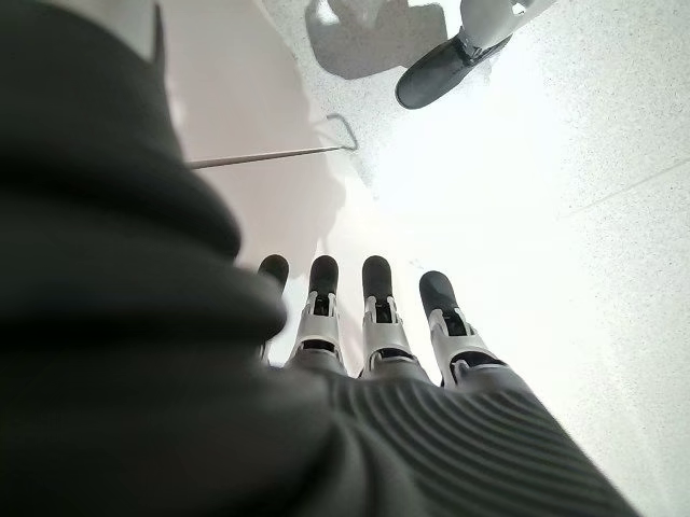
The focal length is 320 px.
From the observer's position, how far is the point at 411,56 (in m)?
0.52

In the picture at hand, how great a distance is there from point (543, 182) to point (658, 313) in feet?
1.10

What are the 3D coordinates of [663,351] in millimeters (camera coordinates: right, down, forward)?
(660, 175, 600)

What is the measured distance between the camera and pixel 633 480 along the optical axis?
69.2 cm

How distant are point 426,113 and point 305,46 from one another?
234 millimetres

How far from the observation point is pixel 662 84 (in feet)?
1.49

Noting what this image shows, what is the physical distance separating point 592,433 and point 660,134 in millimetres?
601

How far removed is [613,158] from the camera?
510 millimetres

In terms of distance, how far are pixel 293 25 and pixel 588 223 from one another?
0.61 metres

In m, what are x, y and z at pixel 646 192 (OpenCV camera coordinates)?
(0.538, -0.113, 0.519)

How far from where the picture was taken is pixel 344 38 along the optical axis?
53.0cm

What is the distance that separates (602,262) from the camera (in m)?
0.57

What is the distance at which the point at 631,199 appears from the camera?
20.80 inches

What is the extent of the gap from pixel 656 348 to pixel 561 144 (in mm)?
444

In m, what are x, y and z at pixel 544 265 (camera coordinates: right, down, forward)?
(0.419, 0.009, 0.595)

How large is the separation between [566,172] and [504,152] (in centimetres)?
10.7

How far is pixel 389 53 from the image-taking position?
1.730 feet

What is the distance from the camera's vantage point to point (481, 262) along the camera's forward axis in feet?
2.02
